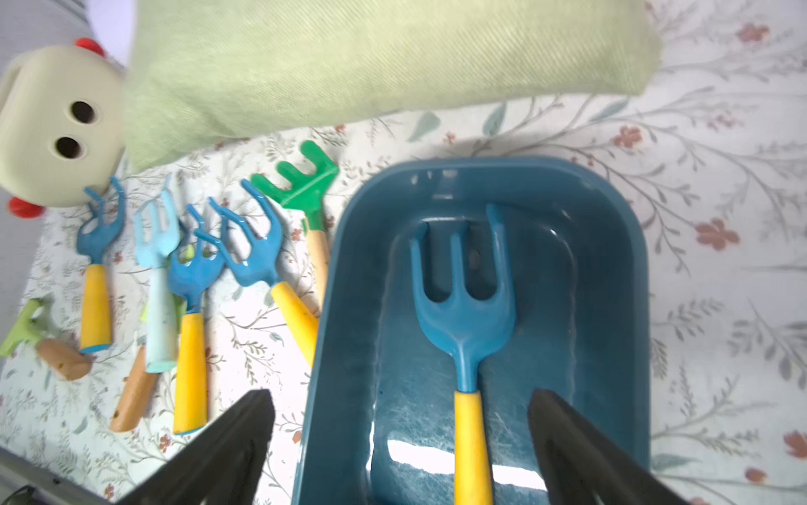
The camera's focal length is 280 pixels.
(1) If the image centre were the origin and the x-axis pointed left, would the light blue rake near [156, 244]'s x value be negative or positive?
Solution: Positive
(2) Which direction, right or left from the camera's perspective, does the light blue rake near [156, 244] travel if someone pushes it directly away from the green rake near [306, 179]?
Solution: Left
